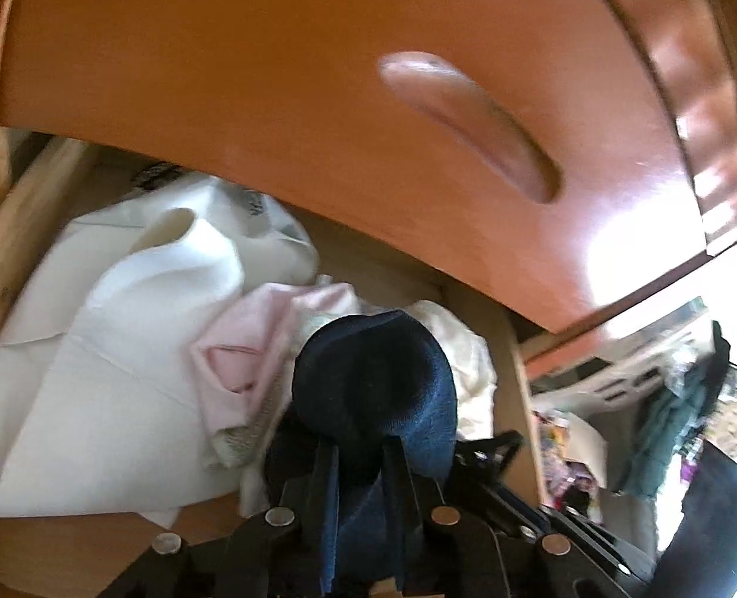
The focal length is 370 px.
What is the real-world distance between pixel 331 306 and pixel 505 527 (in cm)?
14.3

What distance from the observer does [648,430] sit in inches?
26.12

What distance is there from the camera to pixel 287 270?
213 mm

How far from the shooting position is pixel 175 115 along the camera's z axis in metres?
0.10

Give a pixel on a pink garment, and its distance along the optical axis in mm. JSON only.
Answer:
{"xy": [245, 348], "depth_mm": 150}

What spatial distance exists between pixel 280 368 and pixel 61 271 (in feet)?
0.37

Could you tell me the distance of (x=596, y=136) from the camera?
4.76 inches

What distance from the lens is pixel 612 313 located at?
0.24m

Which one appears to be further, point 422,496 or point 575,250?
point 575,250

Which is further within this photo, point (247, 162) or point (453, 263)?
point (453, 263)

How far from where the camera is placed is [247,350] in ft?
0.50

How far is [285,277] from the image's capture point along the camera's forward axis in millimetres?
212

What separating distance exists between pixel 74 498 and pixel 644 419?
109.6 cm

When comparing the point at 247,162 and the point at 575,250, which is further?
the point at 575,250

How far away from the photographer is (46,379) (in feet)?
0.32

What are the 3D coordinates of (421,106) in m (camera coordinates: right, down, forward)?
(0.019, -0.069, 0.116)

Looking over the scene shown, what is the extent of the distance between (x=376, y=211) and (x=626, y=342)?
706mm

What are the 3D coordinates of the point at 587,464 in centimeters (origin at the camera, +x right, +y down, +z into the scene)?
(53.1, 37.0, 68.6)
